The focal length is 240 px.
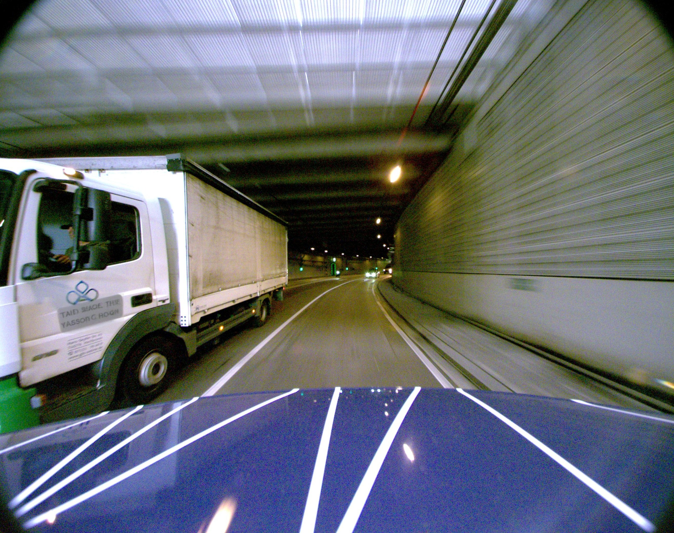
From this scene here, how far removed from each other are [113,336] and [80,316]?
1.21 feet

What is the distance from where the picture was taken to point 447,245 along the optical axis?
735 cm

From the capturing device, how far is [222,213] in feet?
13.6

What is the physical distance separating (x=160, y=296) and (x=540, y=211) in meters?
5.59

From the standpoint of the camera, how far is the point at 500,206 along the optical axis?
4.75 m

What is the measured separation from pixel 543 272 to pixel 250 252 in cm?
543

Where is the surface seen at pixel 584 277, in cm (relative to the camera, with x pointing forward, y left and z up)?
(308, -321, -11)

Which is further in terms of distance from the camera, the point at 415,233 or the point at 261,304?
the point at 415,233

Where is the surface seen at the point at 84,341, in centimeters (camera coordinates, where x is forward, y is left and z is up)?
(208, 224, -63)

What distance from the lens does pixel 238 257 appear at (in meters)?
4.67

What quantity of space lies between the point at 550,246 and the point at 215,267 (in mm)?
5239

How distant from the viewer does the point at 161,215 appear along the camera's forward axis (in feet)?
10.4

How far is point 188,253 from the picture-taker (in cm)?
322

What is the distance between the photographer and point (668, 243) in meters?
2.27

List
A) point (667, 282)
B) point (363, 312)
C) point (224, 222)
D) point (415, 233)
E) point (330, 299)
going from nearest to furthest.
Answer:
point (667, 282) < point (224, 222) < point (363, 312) < point (415, 233) < point (330, 299)

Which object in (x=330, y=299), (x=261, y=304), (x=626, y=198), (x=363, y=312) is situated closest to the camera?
(x=626, y=198)

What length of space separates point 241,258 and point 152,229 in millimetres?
1959

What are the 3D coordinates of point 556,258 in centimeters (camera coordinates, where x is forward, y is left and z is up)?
(351, -324, 16)

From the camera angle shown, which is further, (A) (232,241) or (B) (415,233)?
(B) (415,233)

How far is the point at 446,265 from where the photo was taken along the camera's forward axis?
750 cm

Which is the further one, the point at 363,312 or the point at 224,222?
the point at 363,312

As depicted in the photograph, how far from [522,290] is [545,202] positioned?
1508 millimetres

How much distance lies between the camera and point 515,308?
4361 mm
